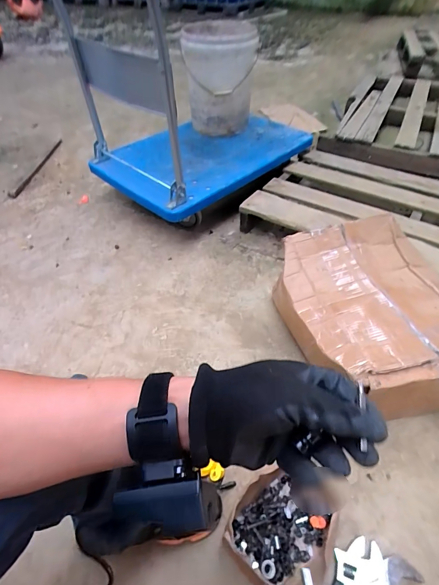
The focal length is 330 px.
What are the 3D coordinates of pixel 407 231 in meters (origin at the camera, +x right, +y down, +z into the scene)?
(0.637, -0.207, 1.109)

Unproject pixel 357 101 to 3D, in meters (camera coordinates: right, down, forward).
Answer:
(0.812, -1.127, 1.931)

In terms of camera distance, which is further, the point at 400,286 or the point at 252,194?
the point at 252,194

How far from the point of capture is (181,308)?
102.1cm

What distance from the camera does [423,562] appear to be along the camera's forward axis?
23.78 inches

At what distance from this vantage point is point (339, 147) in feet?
5.381

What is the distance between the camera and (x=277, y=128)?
4.752 ft

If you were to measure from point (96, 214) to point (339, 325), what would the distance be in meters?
1.138

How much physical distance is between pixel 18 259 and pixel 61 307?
356 millimetres

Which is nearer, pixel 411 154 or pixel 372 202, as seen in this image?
pixel 372 202

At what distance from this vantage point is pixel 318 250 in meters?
0.856

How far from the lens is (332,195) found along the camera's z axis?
1344mm

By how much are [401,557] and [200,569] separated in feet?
1.207

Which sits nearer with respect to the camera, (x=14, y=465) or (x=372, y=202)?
(x=14, y=465)

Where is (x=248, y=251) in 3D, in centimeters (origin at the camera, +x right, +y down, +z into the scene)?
(10.7, -15.0, 120.3)

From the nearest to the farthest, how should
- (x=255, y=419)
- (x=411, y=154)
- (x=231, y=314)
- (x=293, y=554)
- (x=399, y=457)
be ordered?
(x=255, y=419) < (x=293, y=554) < (x=399, y=457) < (x=231, y=314) < (x=411, y=154)

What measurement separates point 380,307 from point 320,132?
1446 millimetres

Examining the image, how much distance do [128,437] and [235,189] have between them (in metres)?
1.100

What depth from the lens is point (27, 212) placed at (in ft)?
4.535

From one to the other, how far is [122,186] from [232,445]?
119.2cm

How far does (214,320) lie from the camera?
1001 millimetres

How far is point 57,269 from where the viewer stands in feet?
3.862

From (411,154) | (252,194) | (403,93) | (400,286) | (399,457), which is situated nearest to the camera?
(399,457)
